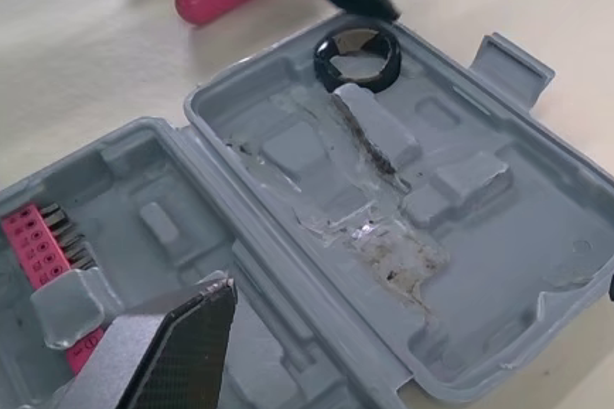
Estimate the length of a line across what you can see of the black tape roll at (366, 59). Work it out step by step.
Real size ≈ 4.4 cm
Endpoints: (314, 59), (401, 59)
Size in pixels = 401 - 314 = 87 px
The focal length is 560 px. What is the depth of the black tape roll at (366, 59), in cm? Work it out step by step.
Depth = focal length * real size / size in pixels = 560 * 4.4 / 87 = 28.3 cm
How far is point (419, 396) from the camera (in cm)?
20.1
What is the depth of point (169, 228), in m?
0.238
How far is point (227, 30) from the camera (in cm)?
33.4
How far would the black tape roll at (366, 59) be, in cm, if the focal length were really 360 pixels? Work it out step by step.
Depth = focal length * real size / size in pixels = 360 * 4.4 / 87 = 18.2 cm
